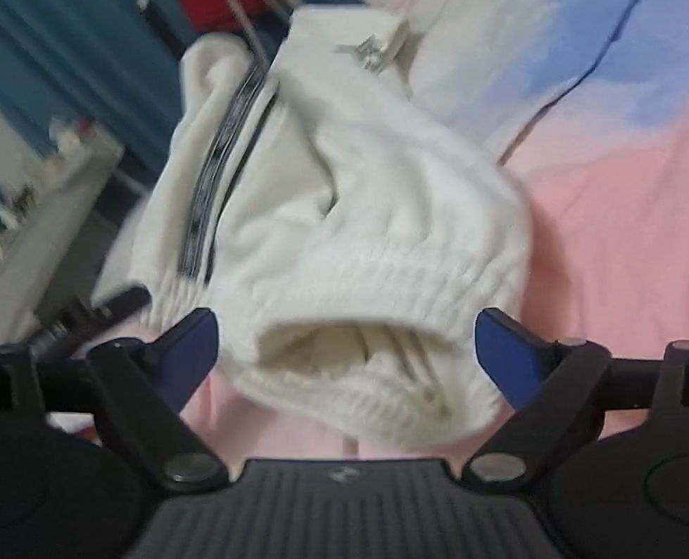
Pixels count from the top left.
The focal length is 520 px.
What's the distance from my viewpoint to pixel <626, 299>?
A: 0.23 meters
B: 0.08 meters
C: 0.37 meters
D: 0.14 meters
A
Pixel <535, 106> — depth?
A: 0.34 meters
B: 0.52 meters
C: 1.23 meters
D: 0.80 meters
A
For the log: distance between pixel <535, 106> and pixel <675, 105>?
A: 0.06 meters
B: 0.11 meters
C: 0.30 meters
D: 0.18 meters
B
Camera-to-pixel <35, 277> range?
A: 2.88 meters
B: 0.72 meters
C: 1.44 meters
D: 5.78 meters
C
Judging from the image, how far is pixel <24, 94> from pixel <626, 299>?
A: 3.31 meters
B: 2.35 meters
B
Which of pixel <20, 323> or pixel <157, 113> is the shorter distance from the camera?
A: pixel <157, 113>
B: pixel <20, 323>
B
